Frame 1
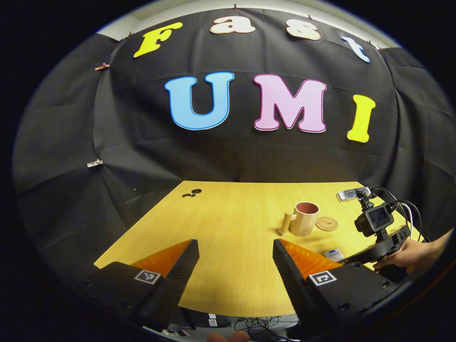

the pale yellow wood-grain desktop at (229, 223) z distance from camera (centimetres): 48
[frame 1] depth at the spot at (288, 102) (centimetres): 58
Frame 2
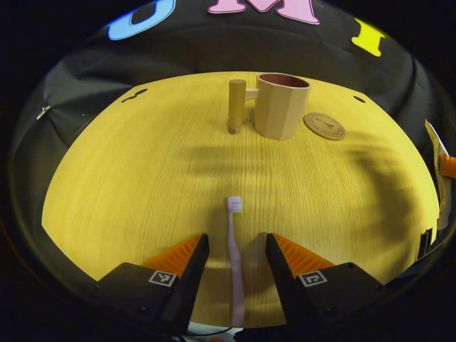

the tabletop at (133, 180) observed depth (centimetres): 20
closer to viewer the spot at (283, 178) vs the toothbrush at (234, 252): toothbrush at (234, 252)
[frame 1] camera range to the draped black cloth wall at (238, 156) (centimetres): 73
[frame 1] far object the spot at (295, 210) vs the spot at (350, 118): spot at (350, 118)
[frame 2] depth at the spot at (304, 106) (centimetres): 18
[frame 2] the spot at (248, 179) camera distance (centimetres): 19
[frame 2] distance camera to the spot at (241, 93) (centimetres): 16
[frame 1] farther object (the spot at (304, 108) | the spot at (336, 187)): spot at (336, 187)
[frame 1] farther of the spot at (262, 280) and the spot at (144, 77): spot at (144, 77)
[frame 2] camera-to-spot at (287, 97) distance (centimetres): 16
